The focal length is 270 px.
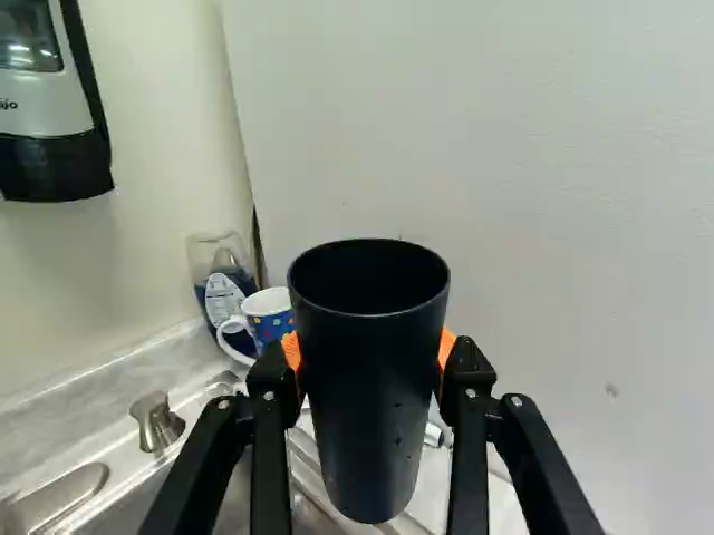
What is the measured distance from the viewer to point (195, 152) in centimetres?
39.9

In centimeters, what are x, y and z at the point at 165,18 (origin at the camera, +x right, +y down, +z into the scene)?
(-26.3, -33.8, 32.8)

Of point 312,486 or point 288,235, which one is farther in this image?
point 288,235

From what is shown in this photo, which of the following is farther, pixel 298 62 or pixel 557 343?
pixel 298 62

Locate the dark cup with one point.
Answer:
(369,391)

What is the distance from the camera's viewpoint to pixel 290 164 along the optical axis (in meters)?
0.35

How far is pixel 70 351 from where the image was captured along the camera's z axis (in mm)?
341

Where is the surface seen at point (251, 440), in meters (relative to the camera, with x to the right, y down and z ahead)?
(-0.050, 0.069, 0.112)

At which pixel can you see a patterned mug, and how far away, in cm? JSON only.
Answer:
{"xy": [272, 321], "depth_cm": 37.3}

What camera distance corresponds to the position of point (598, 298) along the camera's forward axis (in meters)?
0.19

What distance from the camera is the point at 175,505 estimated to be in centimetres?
8.1

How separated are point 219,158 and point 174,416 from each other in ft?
1.28

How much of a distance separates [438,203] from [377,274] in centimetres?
12.1

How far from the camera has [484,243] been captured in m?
0.23

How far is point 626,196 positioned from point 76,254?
0.56 metres

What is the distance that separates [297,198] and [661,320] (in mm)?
379

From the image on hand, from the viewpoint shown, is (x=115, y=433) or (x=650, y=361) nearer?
(x=650, y=361)

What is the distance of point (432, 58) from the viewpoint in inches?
8.36

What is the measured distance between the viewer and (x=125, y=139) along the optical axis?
33.4 cm
